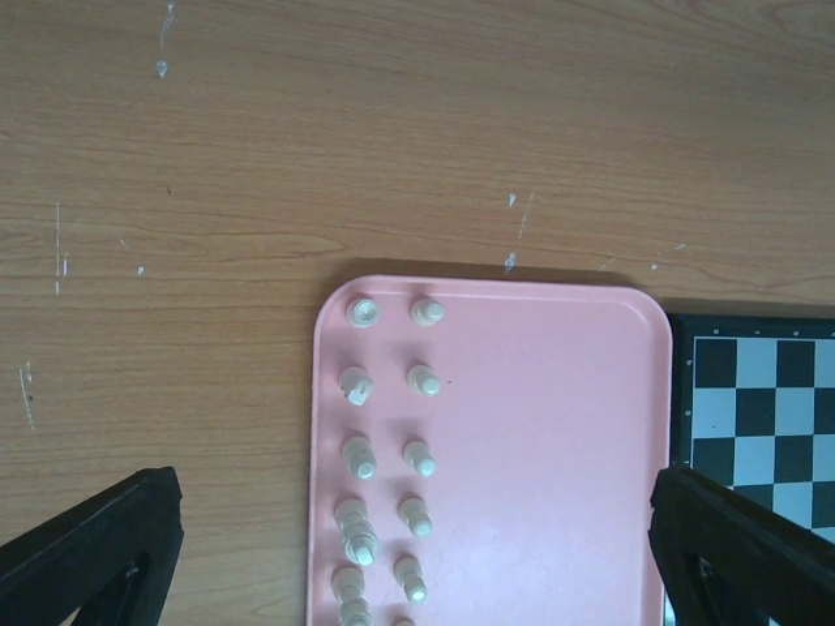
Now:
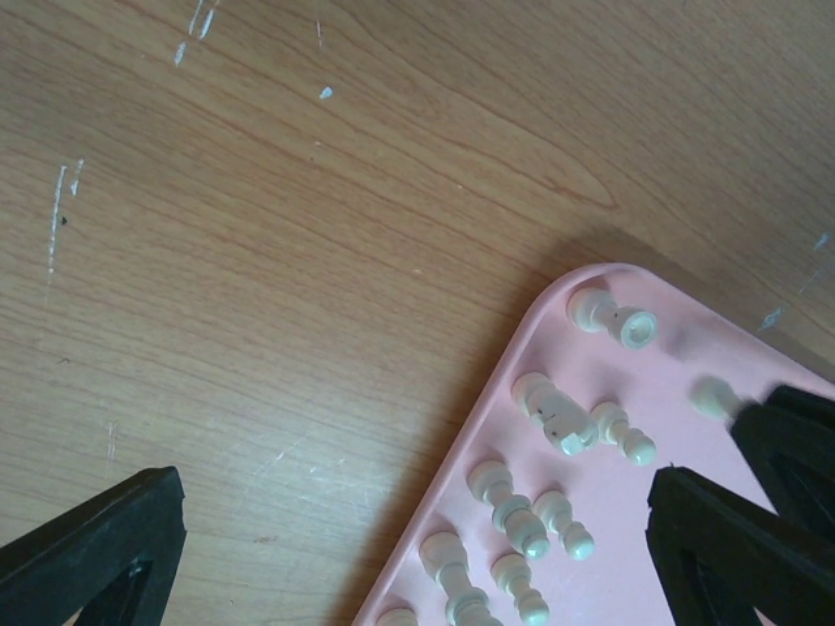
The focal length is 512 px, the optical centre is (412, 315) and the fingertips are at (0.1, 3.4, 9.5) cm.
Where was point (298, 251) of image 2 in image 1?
[163, 358]
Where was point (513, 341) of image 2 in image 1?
[314, 354]
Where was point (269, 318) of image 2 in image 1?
[164, 404]
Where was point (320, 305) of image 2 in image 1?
[191, 384]
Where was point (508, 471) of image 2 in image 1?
[364, 439]
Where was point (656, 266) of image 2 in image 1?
[394, 267]
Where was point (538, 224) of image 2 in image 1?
[301, 280]
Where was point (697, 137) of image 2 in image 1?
[377, 185]
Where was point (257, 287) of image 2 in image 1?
[149, 388]
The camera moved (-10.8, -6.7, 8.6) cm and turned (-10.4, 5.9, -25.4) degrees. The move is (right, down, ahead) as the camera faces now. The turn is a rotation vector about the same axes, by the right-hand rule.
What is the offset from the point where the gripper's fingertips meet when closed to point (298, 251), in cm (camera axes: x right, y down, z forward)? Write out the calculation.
Match in image 1: (163, 358)
Lens distortion: small
Without the rotation = (163, 358) rotated by (10.4, -5.9, 25.4) degrees = (117, 135)
Disparity in x = 117 - 298 = -181 px
Pixels from centre = 117 - 412 = -295 px
Depth = (focal length * move right - pixels from centre * move ahead) / disparity = (512 * (-10.8) - (-295) * 8.6) / (-181) = (-5529.6 - (-2537)) / (-181) = -2992.6 / (-181) = 16.5 cm
Right of the camera = (x - centre x) * depth / focal length = (298 - 412) * 16.5 / 512 = -3.7 cm
Down from the camera = (y - centre y) * depth / focal length = (251 - 315) * 16.5 / 512 = -2.1 cm
From the fingertips = (right, down, depth) - fingertips = (-3.7, -2.1, 16.5) - (0.1, 3.4, 9.5) = (-3.8, -5.5, 7.0) cm
Would the fingertips close on that exact spot? no
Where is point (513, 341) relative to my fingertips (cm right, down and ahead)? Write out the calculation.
Match in image 1: (314, 354)
Lens distortion: small
Without the rotation = (314, 354) rotated by (10.4, -5.9, 25.4) degrees = (271, 204)
Disparity in x = 271 - 513 = -242 px
Pixels from centre = 271 - 412 = -141 px
Depth = (focal length * move right - pixels from centre * move ahead) / disparity = (512 * (-10.8) - (-141) * 8.6) / (-242) = (-5529.6 - (-1212.6)) / (-242) = -4317 / (-242) = 17.8 cm
Right of the camera = (x - centre x) * depth / focal length = (513 - 412) * 17.8 / 512 = 3.5 cm
Down from the camera = (y - centre y) * depth / focal length = (341 - 315) * 17.8 / 512 = 0.9 cm
From the fingertips = (right, down, depth) - fingertips = (3.5, 0.9, 17.8) - (0.1, 3.4, 9.5) = (3.4, -2.5, 8.3) cm
Would the fingertips close on that exact spot? no
